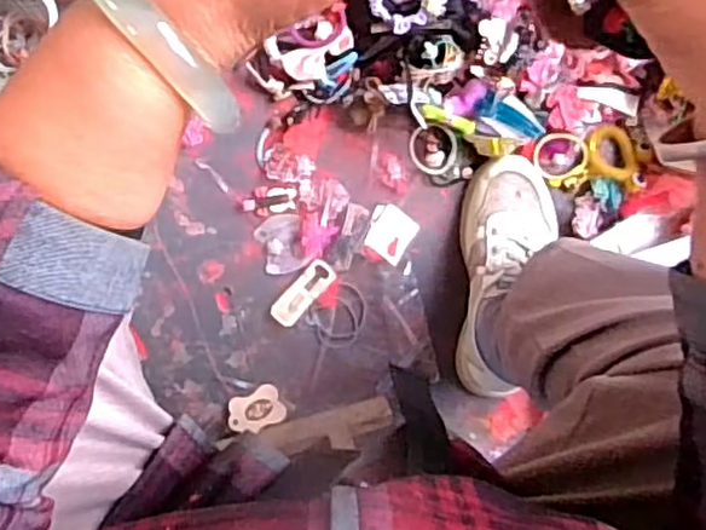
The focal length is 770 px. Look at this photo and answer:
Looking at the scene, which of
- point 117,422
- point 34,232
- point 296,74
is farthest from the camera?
point 296,74

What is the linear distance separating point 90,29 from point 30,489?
17.7cm

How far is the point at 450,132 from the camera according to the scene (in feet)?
2.58

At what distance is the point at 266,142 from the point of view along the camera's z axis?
787 mm

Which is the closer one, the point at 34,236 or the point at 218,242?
the point at 34,236

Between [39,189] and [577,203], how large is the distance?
0.67m

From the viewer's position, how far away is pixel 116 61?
240mm

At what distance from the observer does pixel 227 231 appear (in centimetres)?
79.9

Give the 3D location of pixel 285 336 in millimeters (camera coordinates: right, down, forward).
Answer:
(-71, 76, 808)

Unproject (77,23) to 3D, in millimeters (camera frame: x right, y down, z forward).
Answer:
(-88, -77, 243)

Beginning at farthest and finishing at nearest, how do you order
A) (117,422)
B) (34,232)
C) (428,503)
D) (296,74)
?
1. (296,74)
2. (117,422)
3. (428,503)
4. (34,232)

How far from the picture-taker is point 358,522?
28.1 centimetres

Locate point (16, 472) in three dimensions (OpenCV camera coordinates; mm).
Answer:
(-123, 76, 277)

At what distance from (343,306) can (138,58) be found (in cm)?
58.6

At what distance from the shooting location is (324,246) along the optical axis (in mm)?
799

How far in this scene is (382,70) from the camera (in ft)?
2.50

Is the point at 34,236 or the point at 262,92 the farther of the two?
the point at 262,92

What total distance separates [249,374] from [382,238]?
0.20m

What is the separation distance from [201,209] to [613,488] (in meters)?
0.51

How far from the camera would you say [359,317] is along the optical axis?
32.20 inches

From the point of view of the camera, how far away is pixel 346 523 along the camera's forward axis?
0.28m

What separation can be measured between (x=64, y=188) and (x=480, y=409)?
25.97 inches

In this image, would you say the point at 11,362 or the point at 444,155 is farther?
the point at 444,155
